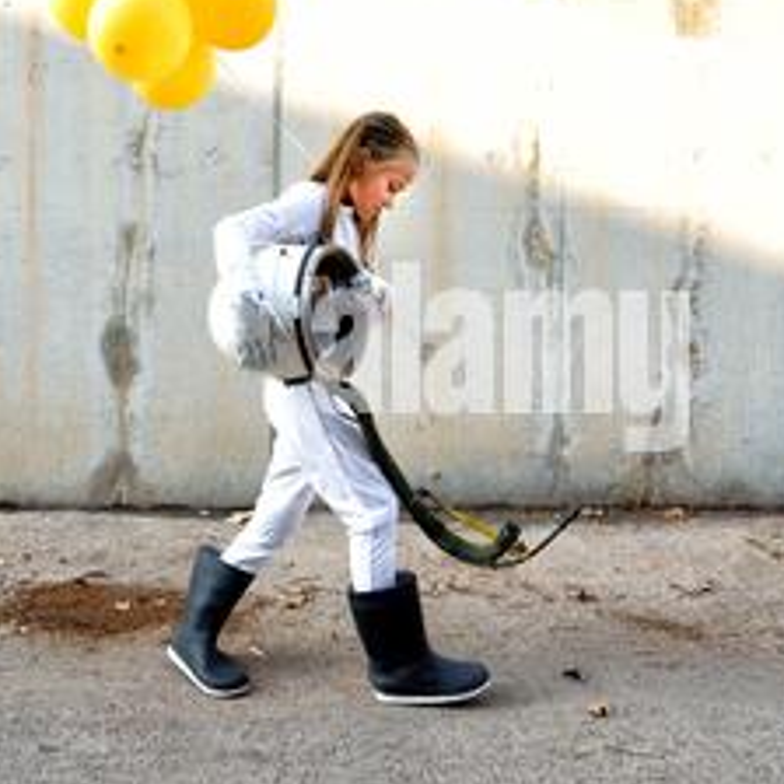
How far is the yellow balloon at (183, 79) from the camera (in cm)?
312.2
